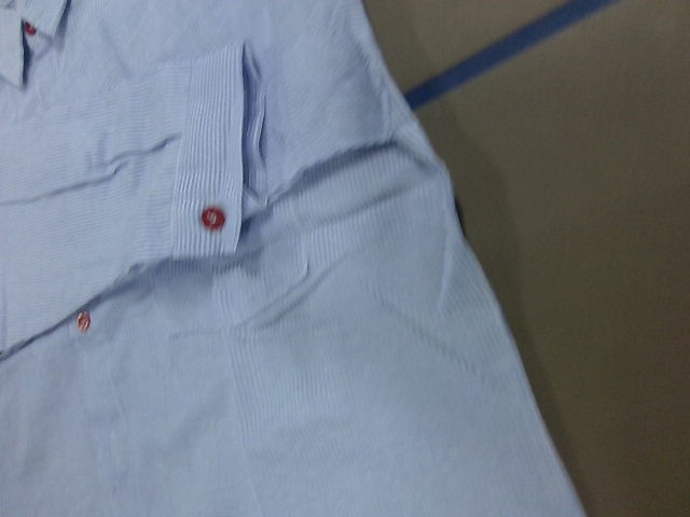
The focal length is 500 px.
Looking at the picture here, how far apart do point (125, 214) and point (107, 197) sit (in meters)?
0.025

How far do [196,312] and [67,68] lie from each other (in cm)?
22.1

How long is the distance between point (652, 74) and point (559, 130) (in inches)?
1.42

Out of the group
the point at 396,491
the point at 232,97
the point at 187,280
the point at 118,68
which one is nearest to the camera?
the point at 396,491

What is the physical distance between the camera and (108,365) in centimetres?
32.5

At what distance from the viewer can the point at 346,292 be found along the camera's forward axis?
0.238 m

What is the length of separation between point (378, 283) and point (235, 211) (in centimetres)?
8.5

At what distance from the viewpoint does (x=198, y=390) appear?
0.284 metres

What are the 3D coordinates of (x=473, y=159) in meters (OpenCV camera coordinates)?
(0.054, -0.041, 0.212)

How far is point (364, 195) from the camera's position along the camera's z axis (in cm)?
23.6

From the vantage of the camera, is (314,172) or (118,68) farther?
(118,68)

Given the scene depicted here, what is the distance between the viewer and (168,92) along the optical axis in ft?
0.984

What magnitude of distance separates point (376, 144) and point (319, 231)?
0.050m

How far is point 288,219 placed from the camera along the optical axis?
10.08 inches

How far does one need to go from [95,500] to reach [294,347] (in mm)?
197

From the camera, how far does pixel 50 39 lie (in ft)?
1.238

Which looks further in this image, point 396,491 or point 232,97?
point 232,97

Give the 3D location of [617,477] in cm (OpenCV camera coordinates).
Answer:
(9.9, 8.1, 18.1)

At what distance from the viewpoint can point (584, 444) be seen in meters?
0.187

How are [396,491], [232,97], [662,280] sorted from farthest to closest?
[232,97] > [396,491] > [662,280]

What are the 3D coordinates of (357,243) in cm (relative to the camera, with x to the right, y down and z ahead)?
(0.5, -0.6, 23.7)

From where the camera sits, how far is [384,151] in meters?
0.231

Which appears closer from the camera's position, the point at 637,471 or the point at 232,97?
the point at 637,471
